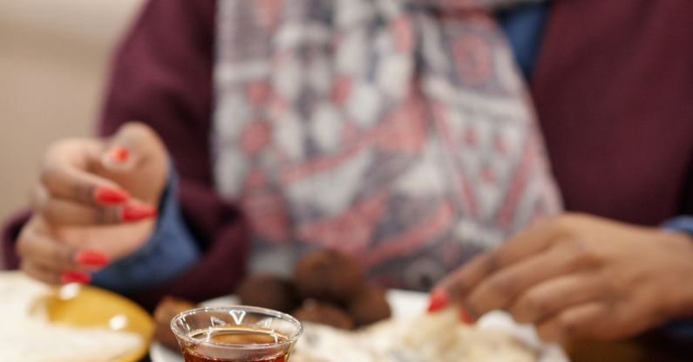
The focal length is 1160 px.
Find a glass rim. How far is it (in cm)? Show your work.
Position in the image: (246, 309)
Endpoints: (169, 324), (302, 328)
Size in pixels = √((302 - 169)² + (328 - 324)²) = 133 px
Physical size ≈ 6.3 cm
Distance from the camera = focal length · physical size / size in pixels = 1160 · 6.3 / 133 = 54.9 cm
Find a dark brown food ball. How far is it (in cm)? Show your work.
Position in the image: (329, 276)
Endpoints: (294, 273), (363, 280)
Size in pixels = √((363 - 294)² + (280 - 273)²) = 69 px
Physical size ≈ 4.8 cm
Distance from the camera = focal length · physical size / size in pixels = 1160 · 4.8 / 69 = 80.7 cm
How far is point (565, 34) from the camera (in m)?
1.00
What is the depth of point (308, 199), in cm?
99.4
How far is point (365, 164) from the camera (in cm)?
98.3
